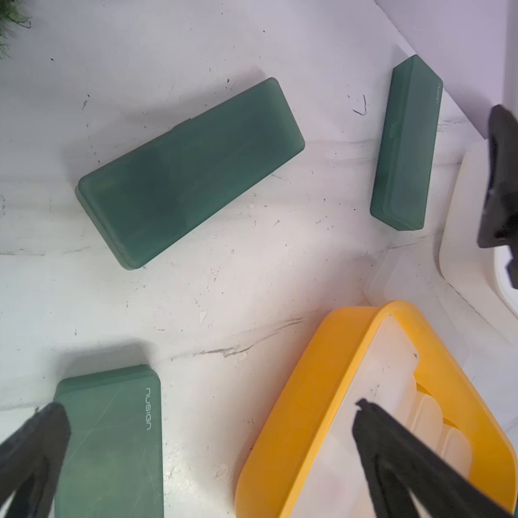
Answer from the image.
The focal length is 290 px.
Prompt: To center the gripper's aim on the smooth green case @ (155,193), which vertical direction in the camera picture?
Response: Looks like up.

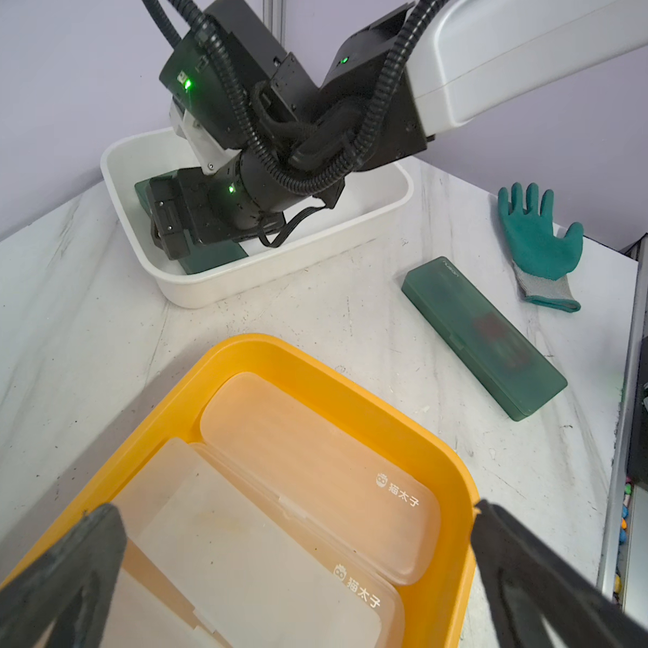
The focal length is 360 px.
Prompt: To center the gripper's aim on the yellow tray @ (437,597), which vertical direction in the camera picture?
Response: Looks like down.

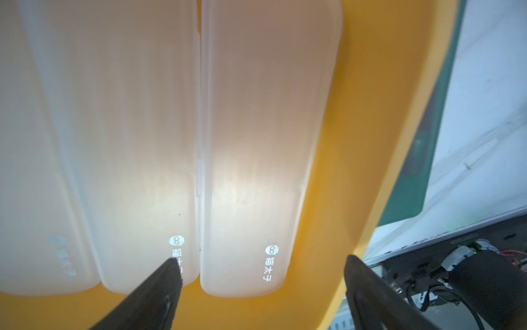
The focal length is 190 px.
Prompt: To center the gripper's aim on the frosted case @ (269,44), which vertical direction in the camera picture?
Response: Looks like up.

